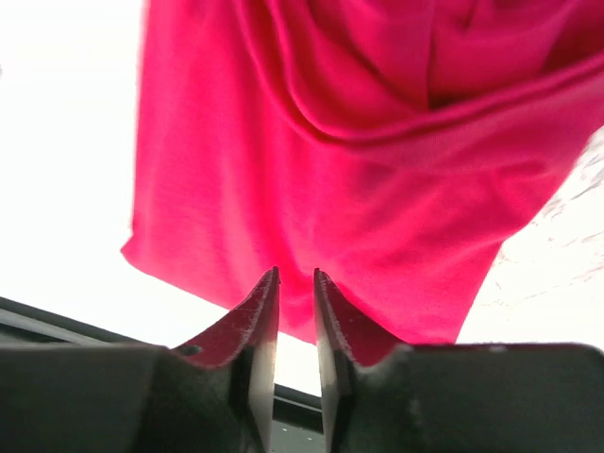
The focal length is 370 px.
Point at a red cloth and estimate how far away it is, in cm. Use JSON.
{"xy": [370, 142], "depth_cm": 12.8}
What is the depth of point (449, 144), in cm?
13.1
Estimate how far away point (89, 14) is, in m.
0.17
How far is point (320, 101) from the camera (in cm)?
13.0
